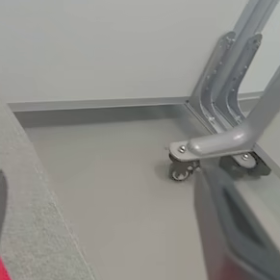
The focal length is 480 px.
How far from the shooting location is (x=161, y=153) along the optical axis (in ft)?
3.001

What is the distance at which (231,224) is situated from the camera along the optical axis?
0.302 ft

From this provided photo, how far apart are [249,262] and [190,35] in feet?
2.680

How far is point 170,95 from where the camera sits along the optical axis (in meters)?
0.969

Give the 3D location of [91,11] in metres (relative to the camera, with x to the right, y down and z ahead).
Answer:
(-0.078, -0.199, 0.727)

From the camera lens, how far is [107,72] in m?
0.835

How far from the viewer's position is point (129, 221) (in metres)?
0.760

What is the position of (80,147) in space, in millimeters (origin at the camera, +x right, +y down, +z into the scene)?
(-110, 14, 843)

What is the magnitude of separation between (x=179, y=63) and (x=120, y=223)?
0.337 meters

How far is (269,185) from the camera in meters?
1.013

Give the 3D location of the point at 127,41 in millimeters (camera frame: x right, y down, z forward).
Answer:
(-24, -167, 808)

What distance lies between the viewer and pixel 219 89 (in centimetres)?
98.9

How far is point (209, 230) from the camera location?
96mm

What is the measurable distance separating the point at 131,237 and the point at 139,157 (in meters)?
0.188

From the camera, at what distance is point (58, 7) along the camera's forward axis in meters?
0.692
